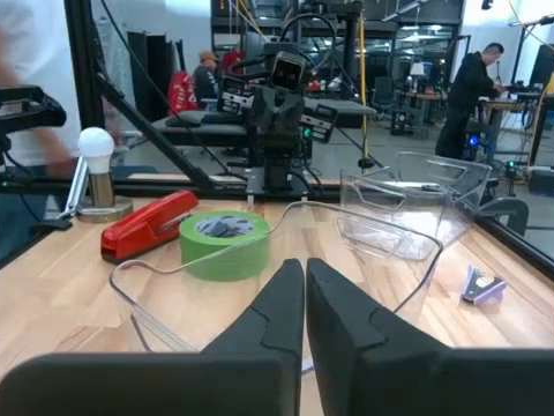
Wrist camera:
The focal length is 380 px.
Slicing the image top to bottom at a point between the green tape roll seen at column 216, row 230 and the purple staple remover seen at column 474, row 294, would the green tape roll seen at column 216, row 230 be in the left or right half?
left
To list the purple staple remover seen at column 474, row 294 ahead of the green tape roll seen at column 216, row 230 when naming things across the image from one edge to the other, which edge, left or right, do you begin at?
right
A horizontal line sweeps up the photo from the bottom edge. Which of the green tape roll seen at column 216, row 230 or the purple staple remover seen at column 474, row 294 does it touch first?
the purple staple remover
